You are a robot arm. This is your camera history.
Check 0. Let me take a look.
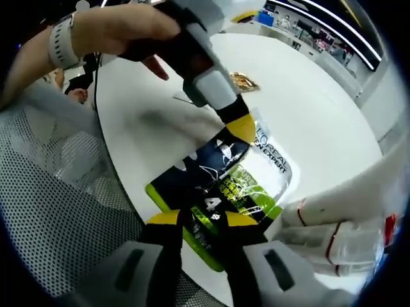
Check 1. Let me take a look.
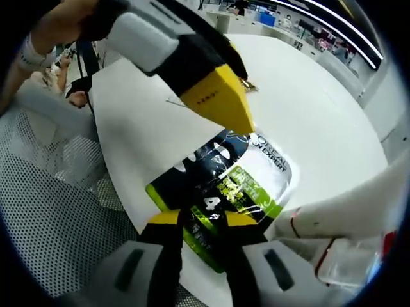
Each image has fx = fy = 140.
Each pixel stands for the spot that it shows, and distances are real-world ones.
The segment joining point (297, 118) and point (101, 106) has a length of 36.2 cm.
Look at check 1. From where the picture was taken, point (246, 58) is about 29.1 cm away.
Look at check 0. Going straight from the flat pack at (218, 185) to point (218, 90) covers 8.8 cm.
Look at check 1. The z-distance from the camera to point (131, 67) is 25.4 cm.
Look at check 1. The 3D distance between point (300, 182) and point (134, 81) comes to 33.4 cm.
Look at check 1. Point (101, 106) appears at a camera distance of 19.0 cm.
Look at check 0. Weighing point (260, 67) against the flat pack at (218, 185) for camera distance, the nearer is the flat pack at (218, 185).
